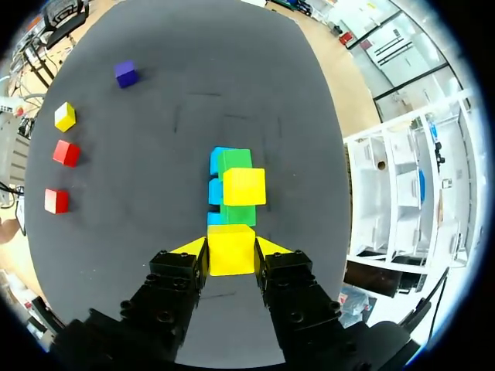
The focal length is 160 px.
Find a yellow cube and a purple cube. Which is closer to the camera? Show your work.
Yellow cube: at (244, 189), depth ~ 13.0 cm
Purple cube: at (126, 75), depth ~ 16.2 cm
Comparison: 13.0 < 16.2
Closer: yellow cube
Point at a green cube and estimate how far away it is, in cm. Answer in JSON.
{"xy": [230, 158], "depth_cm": 16.1}
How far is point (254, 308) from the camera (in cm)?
20.5
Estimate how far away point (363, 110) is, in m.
1.653
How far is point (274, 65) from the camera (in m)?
0.276
